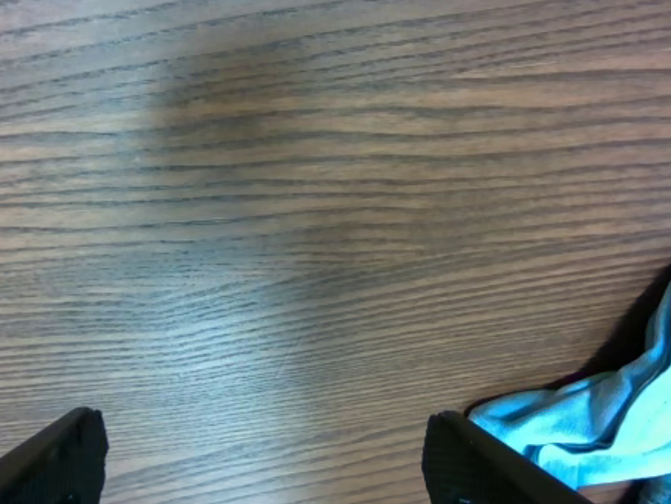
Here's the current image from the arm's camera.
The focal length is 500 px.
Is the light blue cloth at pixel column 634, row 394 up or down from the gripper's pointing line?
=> down
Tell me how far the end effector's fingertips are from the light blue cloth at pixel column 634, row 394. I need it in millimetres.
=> 197 millimeters
